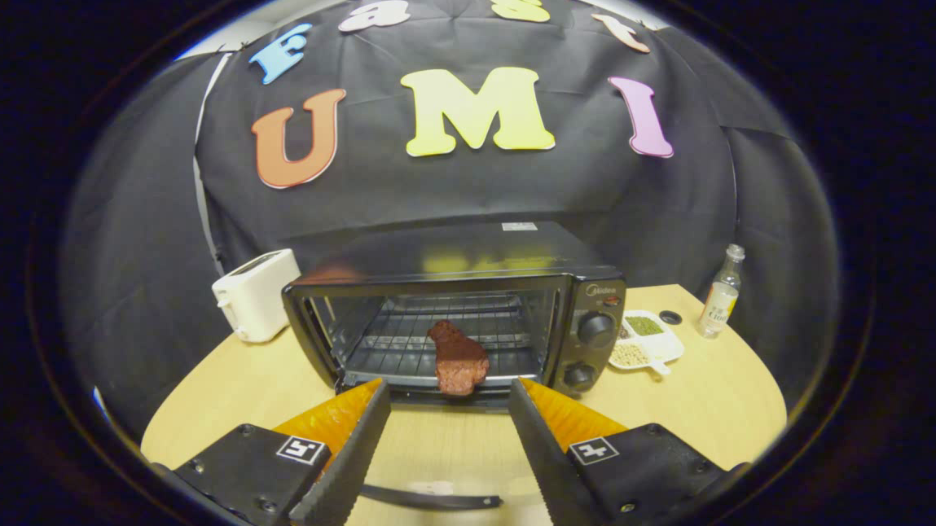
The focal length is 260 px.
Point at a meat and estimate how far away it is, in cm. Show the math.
Position in the image: (463, 363)
Opposite edges: (435, 361), (486, 351)
Apparent size = √((486 − 435)² + (361 − 351)²) = 52 px
Physical size ≈ 5.9 cm
Distance from the camera = focal length × physical size ÷ apparent size = 260 × 5.9 ÷ 52 = 29.5 cm
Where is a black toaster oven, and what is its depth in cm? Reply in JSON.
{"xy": [509, 278], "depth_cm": 21.0}
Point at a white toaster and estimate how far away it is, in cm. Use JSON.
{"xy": [248, 287], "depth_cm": 38.9}
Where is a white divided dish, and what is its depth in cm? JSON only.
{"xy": [661, 347], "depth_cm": 30.2}
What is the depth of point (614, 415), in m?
0.235
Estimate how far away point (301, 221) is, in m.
0.594
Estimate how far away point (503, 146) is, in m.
0.530
